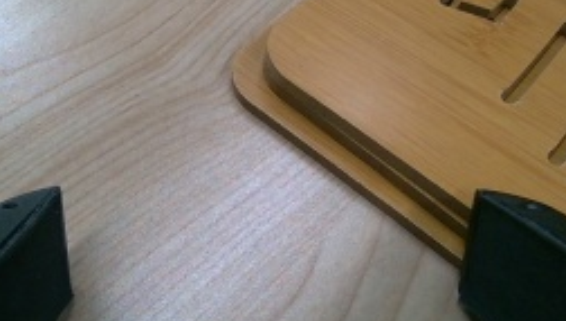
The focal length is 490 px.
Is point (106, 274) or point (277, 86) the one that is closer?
point (106, 274)

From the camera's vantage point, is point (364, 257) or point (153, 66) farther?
point (153, 66)

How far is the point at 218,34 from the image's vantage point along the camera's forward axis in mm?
135

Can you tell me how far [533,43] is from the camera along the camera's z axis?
133 millimetres

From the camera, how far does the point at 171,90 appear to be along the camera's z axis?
0.123 metres

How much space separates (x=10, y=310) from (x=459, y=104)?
103mm

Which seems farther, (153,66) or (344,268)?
(153,66)

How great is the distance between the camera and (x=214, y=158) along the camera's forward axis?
11.4 centimetres

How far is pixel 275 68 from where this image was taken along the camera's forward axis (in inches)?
4.76

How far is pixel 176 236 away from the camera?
103 mm

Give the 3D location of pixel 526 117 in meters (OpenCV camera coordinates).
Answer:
(0.055, -0.010, 0.120)

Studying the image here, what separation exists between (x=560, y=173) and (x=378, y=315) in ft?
0.168

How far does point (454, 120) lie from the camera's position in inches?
4.64

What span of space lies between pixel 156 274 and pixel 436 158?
66 millimetres

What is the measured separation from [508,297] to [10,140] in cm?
10.9

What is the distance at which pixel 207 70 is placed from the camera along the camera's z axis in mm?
128

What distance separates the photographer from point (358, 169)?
114 millimetres

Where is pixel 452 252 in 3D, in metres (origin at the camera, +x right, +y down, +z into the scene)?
(0.035, 0.020, 0.107)

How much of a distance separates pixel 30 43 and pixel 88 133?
0.036 m

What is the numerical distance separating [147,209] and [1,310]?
0.045 metres

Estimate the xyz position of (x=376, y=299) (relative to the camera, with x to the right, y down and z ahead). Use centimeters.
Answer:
(1.9, 2.9, 10.1)
